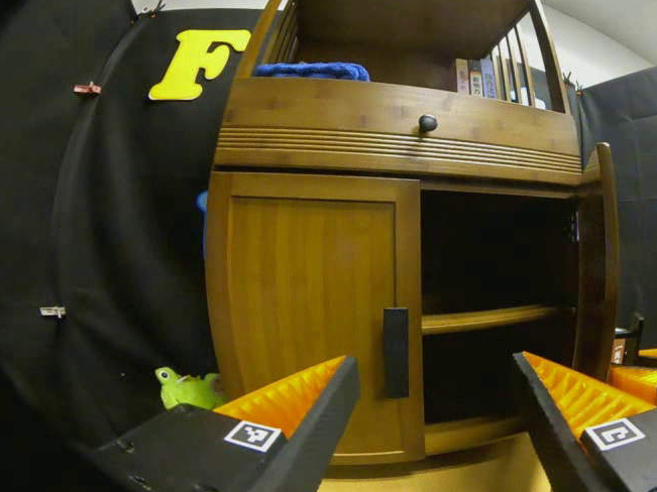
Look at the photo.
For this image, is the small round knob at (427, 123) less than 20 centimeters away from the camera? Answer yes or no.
No.

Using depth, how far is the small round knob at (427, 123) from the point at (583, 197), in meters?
0.270 meters.

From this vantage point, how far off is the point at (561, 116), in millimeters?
396 millimeters.

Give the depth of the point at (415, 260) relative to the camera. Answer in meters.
0.400 meters.

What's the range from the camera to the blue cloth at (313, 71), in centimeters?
44.9 centimeters.

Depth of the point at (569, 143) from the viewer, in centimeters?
39.2 centimeters.

